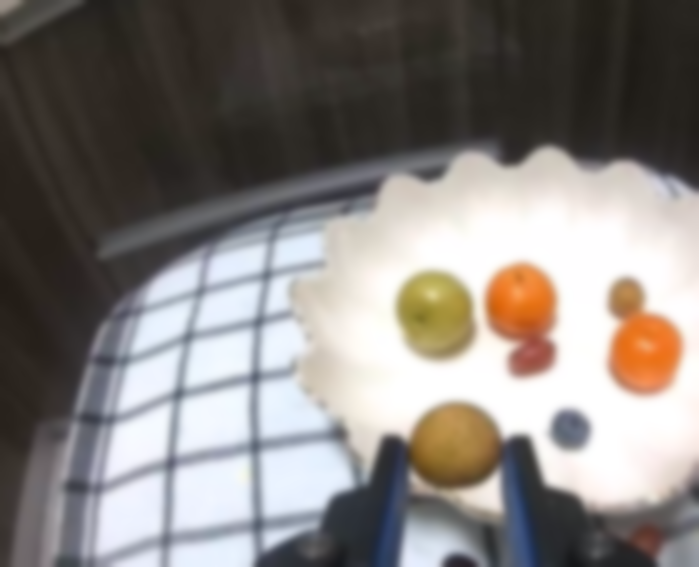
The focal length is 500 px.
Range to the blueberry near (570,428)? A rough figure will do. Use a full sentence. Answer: In camera coordinates, the blueberry near (570,428) has a depth of 24 cm.
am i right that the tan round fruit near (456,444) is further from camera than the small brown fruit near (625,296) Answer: No.
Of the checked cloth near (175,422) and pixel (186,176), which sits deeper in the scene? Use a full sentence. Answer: Depth comparison of the checked cloth near (175,422) and pixel (186,176): the farther is pixel (186,176).
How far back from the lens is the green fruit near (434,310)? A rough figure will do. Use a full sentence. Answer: Seen from the camera, the green fruit near (434,310) lies at a depth of 29 cm.
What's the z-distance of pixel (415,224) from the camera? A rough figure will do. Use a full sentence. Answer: From where the picture was taken, pixel (415,224) is about 36 cm away.
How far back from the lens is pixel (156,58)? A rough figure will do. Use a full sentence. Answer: From the lens, pixel (156,58) is about 52 cm away.
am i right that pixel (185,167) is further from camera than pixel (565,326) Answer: Yes.
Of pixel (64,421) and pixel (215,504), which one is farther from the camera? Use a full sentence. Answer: From the camera's viewpoint, the farther of pixel (215,504) and pixel (64,421) is pixel (64,421).
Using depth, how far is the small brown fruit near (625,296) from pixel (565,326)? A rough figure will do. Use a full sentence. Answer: The vector from the small brown fruit near (625,296) to pixel (565,326) has a length of 4 cm.
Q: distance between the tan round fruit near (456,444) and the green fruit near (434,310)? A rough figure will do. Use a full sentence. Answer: The tan round fruit near (456,444) and the green fruit near (434,310) are 18 cm apart.
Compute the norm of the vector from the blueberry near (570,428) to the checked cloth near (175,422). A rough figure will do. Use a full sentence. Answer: As the crow flies, the blueberry near (570,428) to the checked cloth near (175,422) is 25 cm.
